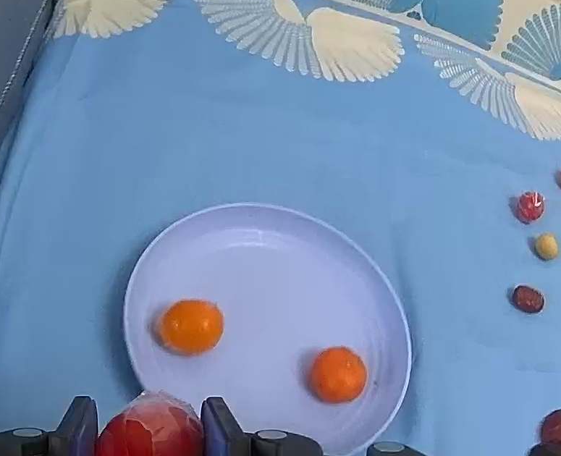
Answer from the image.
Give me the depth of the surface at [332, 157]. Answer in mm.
That's 499 millimeters.
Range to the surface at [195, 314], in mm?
320 millimeters or so.
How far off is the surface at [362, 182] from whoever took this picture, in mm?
Maybe 489 millimeters.
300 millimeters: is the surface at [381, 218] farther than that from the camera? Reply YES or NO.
YES
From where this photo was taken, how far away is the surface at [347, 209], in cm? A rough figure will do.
Estimated at 46 centimeters.
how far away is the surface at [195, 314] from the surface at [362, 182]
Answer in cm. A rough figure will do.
Estimated: 23 centimeters.
